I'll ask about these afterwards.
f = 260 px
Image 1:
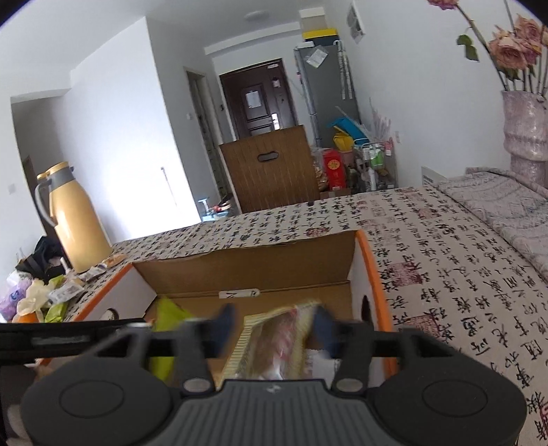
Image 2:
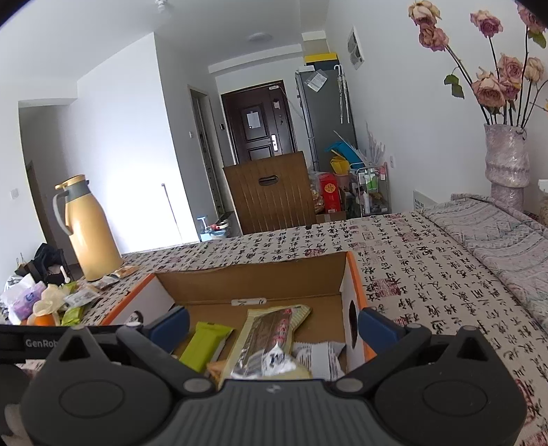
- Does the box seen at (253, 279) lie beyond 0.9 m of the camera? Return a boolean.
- False
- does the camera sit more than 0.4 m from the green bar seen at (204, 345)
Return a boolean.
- False
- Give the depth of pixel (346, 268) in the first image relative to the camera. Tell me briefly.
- About 0.29 m.
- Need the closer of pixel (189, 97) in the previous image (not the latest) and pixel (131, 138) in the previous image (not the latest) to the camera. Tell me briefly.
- It's pixel (131, 138) in the previous image (not the latest).
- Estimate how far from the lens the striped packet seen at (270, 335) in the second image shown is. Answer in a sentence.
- The striped packet seen at (270, 335) in the second image shown sits about 0.27 m away.
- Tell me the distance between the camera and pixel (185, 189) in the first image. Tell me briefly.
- Around 2.74 m.
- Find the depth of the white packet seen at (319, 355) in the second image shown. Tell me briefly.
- 0.24 m.
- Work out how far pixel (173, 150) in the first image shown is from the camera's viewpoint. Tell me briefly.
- 2.57 m.
